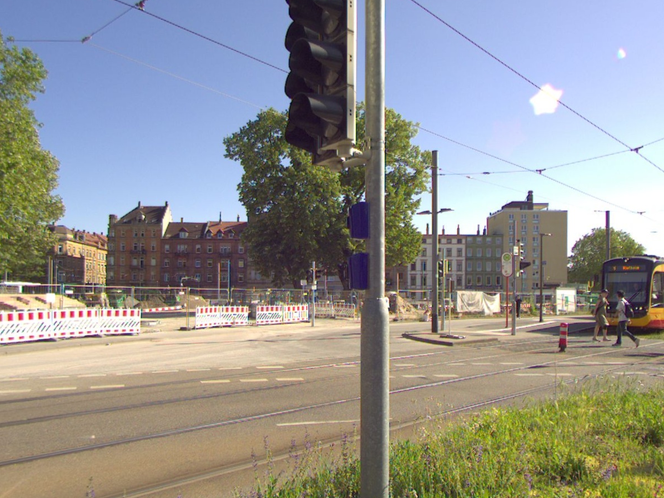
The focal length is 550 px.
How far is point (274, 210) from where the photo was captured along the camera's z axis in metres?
50.9

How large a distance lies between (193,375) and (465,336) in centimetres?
1149

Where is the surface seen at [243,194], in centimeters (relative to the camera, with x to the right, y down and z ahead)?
(-904, -533, 5554)

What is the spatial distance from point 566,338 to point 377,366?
11.2 metres

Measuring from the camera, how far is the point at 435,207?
75.3 ft

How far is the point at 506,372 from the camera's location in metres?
10.9

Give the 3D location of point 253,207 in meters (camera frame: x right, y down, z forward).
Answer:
(-7.90, -4.02, 54.45)

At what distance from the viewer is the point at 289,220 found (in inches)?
1967

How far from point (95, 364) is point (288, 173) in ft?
128

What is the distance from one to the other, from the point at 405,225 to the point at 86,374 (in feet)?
157

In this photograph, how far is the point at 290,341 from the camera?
1727 cm

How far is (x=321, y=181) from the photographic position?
48697mm

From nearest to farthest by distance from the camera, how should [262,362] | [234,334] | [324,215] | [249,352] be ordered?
[262,362], [249,352], [234,334], [324,215]

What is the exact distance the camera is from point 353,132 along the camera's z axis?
287 cm

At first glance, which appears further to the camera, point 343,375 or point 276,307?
point 276,307

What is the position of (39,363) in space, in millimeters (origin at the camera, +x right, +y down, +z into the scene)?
(-6419, 2399, 11451)

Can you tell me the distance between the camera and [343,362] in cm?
1191

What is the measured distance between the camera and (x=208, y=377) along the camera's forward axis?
942cm

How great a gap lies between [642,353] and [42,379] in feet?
47.1

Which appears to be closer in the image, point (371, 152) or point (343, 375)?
point (371, 152)

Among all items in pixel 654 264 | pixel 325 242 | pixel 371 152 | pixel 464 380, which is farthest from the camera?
pixel 325 242

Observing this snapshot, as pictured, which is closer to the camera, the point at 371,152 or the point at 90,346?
the point at 371,152

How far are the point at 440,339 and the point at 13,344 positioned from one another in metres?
13.4
